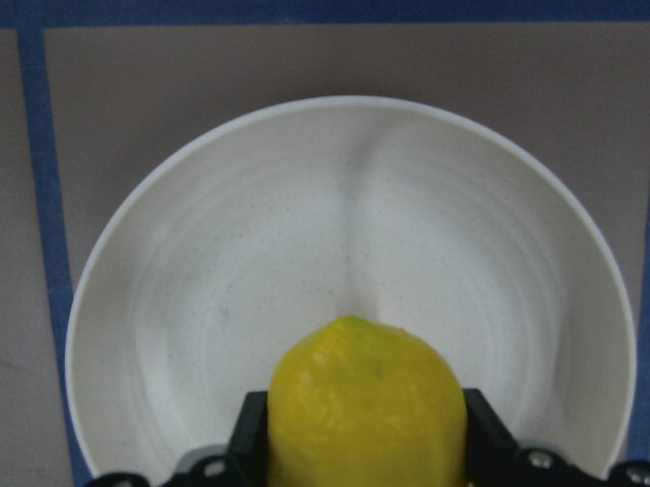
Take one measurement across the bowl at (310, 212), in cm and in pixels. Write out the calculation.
Actual span ≈ 18.2 cm
Opposite edges: (76, 293), (622, 281)
Span in the image = √((622 - 76)² + (293 - 281)²) = 546 px
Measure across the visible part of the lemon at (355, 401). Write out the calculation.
Actual span ≈ 5.5 cm
Opposite edges: (268, 401), (463, 401)
Span in the image = 463 - 268 = 195 px
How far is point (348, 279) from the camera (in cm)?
18.2
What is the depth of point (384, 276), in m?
0.181
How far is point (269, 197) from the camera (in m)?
0.174
